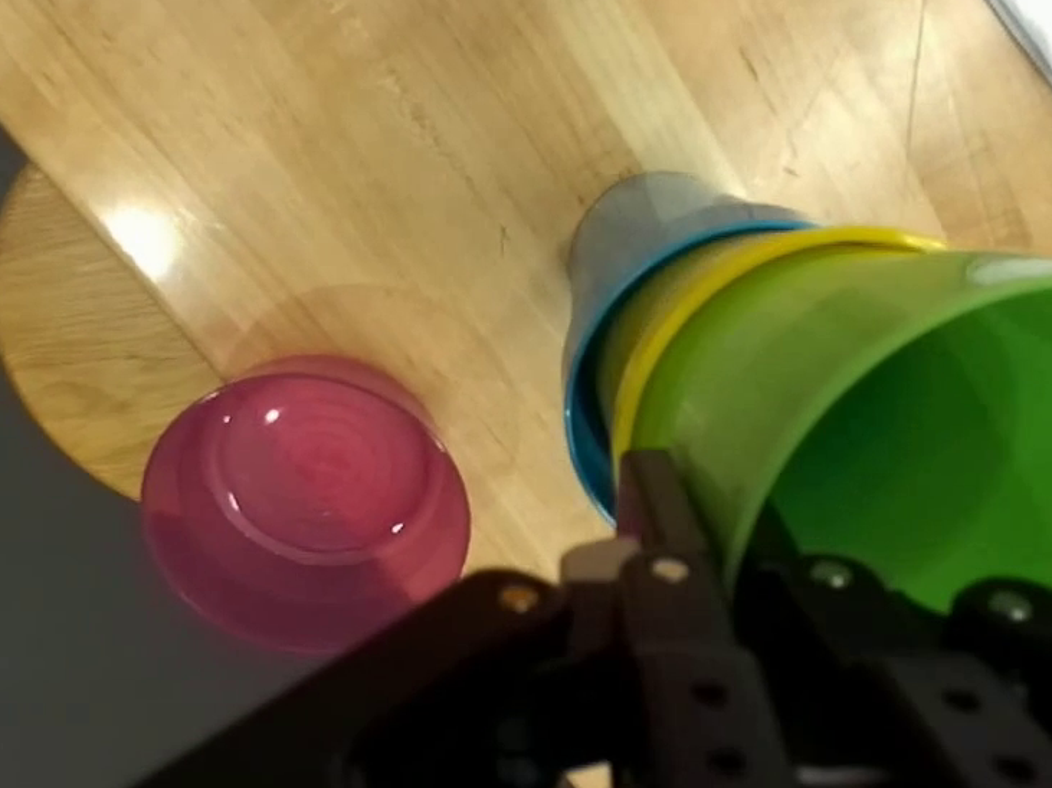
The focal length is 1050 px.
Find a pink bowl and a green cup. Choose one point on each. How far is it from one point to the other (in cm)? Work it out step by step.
Pink bowl: at (302, 496), depth ≈ 43.1 cm
Green cup: at (999, 417), depth ≈ 21.7 cm
Difference across the image ≈ 18.7 cm
Depth difference = 43.1 - 21.7 = 21.4 cm
Total distance = sqrt(difference across the image^2 + depth difference^2) = sqrt(18.7^2 + 21.4^2) = 28.4 cm
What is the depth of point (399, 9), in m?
0.352
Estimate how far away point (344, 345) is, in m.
0.407
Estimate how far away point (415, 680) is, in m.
0.103
